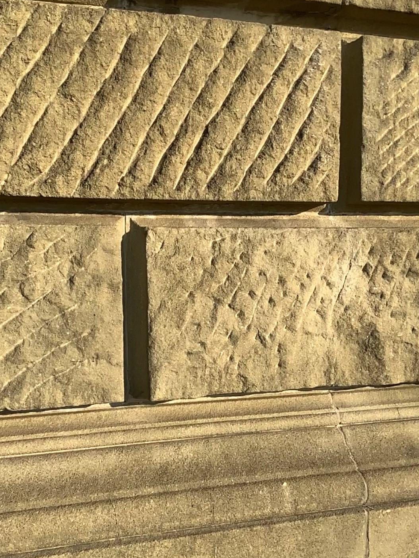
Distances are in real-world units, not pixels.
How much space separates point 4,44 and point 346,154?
94 cm

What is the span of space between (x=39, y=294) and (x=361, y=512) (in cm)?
100

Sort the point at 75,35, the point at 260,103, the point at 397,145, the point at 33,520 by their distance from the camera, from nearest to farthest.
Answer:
1. the point at 33,520
2. the point at 75,35
3. the point at 260,103
4. the point at 397,145

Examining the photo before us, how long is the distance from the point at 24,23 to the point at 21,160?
31 cm

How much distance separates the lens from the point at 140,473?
5.13 ft

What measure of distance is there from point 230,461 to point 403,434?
0.52m

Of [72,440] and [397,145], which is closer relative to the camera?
[72,440]

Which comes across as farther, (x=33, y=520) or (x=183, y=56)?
(x=183, y=56)

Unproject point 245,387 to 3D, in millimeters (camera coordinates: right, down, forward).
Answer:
(95, 285, 1661)

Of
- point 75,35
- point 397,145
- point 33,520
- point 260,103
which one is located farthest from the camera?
point 397,145

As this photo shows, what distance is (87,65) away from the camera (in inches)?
59.1

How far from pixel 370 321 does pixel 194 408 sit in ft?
1.78

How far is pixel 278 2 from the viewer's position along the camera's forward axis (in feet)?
5.52

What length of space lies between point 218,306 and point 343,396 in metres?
0.51

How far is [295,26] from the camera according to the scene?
1712 mm

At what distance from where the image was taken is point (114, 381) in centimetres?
155

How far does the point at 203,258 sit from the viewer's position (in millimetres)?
1615

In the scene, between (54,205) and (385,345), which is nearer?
(54,205)

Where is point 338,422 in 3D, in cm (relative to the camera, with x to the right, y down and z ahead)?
(36, 41, 178)

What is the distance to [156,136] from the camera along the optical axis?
155cm

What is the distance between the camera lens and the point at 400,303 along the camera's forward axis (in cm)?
178

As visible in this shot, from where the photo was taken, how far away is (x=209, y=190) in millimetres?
1596

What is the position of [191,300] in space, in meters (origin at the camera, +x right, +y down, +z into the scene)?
(-0.04, 0.06, 1.60)
